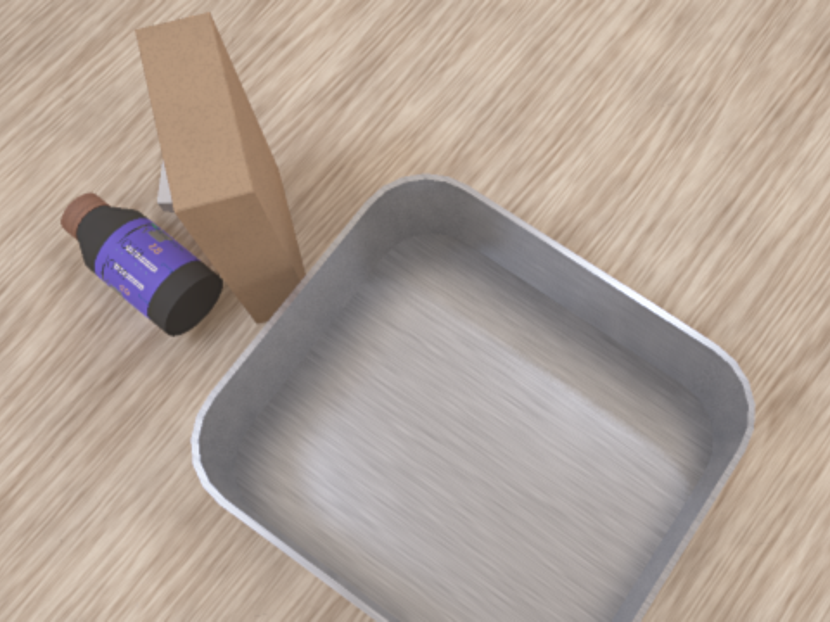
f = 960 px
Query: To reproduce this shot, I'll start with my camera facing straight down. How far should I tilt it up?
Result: 19°
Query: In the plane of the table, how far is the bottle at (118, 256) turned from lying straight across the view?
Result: 40°
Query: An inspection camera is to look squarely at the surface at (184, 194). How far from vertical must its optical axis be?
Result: 0°
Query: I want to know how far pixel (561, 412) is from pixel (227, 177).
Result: 254 millimeters
